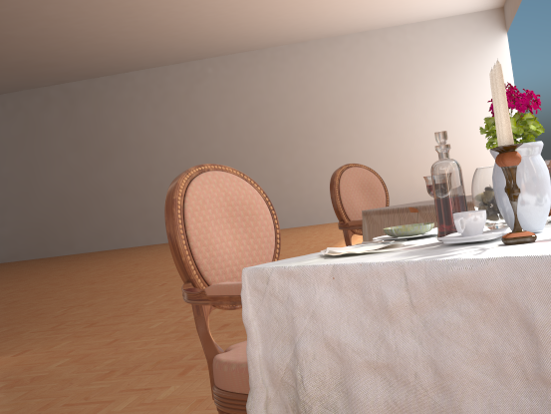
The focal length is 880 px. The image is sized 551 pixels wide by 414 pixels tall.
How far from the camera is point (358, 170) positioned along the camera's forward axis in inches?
200

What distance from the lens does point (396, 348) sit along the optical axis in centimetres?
157

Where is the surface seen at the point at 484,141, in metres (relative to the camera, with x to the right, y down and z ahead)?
(4.35, -1.38, 18.68)

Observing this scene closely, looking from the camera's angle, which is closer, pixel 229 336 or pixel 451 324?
pixel 451 324

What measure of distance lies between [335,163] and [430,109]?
232 cm

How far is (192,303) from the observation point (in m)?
2.21

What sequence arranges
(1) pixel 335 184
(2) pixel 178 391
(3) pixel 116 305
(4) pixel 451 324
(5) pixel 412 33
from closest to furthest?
1. (4) pixel 451 324
2. (2) pixel 178 391
3. (1) pixel 335 184
4. (3) pixel 116 305
5. (5) pixel 412 33

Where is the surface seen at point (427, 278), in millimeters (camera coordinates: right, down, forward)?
(255, 120, 1511)

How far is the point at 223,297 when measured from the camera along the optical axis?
83.4 inches

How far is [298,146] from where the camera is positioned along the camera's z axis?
1942 centimetres

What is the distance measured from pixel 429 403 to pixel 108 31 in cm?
1447

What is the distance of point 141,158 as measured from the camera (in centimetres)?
2010

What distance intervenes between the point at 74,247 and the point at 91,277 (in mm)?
8856

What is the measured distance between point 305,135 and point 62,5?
7.65 m

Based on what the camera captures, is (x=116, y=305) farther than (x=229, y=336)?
Yes

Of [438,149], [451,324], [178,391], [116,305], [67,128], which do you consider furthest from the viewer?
[67,128]

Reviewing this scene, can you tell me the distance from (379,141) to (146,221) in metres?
5.55

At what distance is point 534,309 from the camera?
138 cm

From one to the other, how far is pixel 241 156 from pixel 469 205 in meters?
15.9

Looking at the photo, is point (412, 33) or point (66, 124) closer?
point (412, 33)

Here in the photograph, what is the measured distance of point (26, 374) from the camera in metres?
4.89

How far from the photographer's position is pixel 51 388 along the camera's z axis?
14.4 feet

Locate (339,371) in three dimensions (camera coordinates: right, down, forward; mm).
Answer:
(118, 307, 1675)
